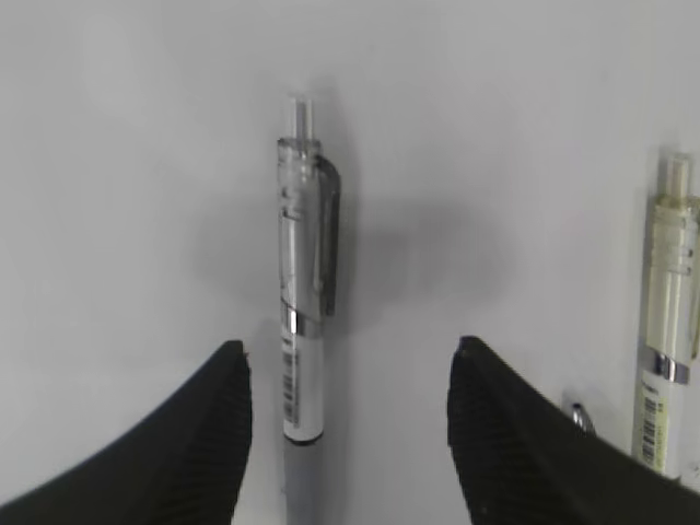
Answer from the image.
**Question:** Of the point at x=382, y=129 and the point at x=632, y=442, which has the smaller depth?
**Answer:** the point at x=382, y=129

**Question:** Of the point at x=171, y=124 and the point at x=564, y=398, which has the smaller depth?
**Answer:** the point at x=171, y=124

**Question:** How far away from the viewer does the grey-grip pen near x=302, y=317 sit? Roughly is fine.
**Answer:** 0.14 meters

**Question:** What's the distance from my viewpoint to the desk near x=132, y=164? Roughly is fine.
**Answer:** 0.14 meters

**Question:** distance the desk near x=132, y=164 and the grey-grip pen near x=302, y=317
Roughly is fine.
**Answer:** 0.06 meters

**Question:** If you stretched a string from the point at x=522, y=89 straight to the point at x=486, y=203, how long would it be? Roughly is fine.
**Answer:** 0.03 meters

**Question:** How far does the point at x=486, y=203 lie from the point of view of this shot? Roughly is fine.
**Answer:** 0.14 meters

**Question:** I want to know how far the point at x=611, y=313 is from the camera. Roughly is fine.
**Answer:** 0.15 meters

